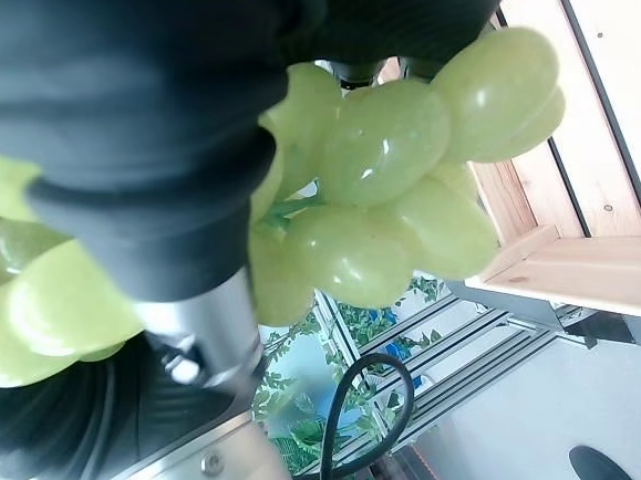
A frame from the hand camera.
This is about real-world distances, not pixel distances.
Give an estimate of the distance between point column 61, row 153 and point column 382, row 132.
7.0 cm

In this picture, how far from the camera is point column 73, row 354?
8.4 cm

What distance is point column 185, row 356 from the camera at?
9.3 cm

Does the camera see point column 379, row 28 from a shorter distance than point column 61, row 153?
Nope

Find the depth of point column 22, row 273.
8.3 cm

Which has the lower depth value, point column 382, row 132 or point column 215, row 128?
Point column 215, row 128

